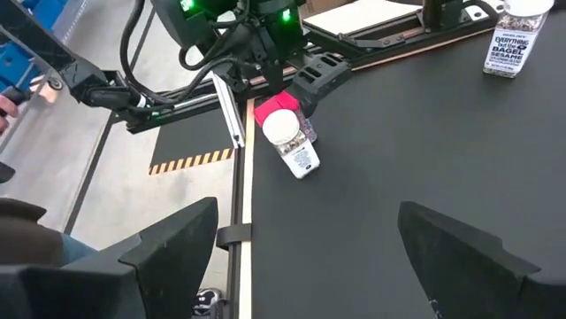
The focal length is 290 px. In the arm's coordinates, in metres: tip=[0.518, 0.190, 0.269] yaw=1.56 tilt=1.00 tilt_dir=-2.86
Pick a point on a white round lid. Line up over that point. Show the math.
White round lid: pixel (281, 127)
Spot straight below the gripper: (394, 299)
Gap right in the picture: about -0.085 m
Gap up in the picture: about 0.183 m
Picture right, in the arm's axes = (cos(yaw), sin(yaw)) = (cos(1.56), sin(1.56)) = (0.011, 1.000)
Picture up, in the arm's axes = (-sin(yaw), cos(yaw)) = (-1.000, 0.011)
Move = gap right * picture right + gap up * picture up = -0.085 * (0.011, 1.000) + 0.183 * (-1.000, 0.011) = (-0.184, -0.083) m
Target = tip + move = (0.518, 0.190) + (-0.184, -0.083) = (0.334, 0.107) m
Length of the move = sqrt((-0.184)^2 + (-0.083)^2) = 0.202 m
Lined up already (within 0.02 m)? 0.202 >= 0.02, so no
